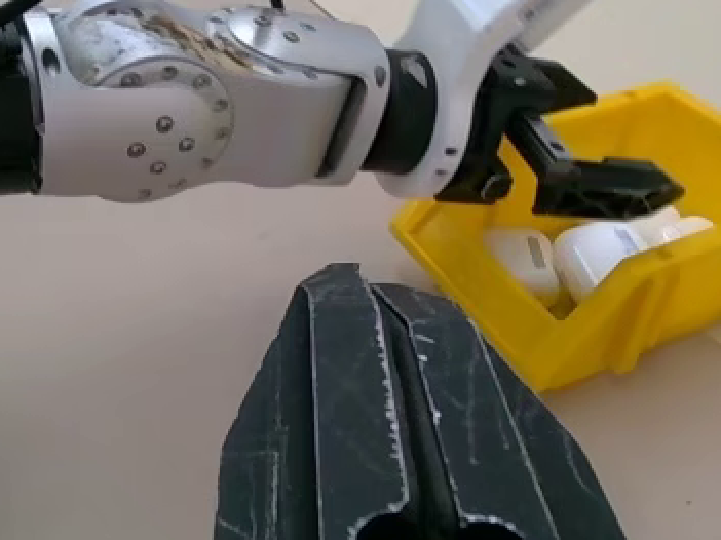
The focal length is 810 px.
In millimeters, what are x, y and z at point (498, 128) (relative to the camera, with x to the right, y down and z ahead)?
(54, -56, 323)

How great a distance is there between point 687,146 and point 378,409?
0.424 meters

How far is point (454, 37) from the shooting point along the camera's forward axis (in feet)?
0.978

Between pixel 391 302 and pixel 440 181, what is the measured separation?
0.804 ft

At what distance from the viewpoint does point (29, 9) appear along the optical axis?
24.3 cm

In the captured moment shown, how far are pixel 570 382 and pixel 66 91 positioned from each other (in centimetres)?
25.6

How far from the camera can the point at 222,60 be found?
0.260 metres

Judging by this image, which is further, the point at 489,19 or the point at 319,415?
the point at 489,19

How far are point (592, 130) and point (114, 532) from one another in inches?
11.92

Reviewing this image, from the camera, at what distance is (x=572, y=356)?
35.4 cm

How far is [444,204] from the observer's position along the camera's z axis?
0.399 metres

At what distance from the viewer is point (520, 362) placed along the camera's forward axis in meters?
0.361

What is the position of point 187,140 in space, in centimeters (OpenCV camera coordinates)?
(-5.7, -4.3, 26.6)

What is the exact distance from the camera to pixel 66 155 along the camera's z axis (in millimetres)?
250

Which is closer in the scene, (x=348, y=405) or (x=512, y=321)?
(x=348, y=405)

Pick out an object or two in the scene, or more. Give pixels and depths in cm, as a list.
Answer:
- bin (691,267): 35.6 cm

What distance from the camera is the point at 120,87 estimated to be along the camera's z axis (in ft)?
0.804

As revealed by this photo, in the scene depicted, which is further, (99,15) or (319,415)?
(99,15)
